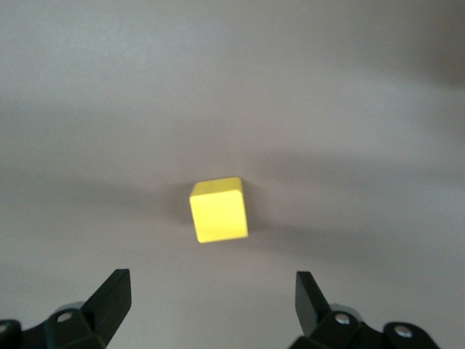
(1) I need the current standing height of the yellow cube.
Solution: 4.7 cm
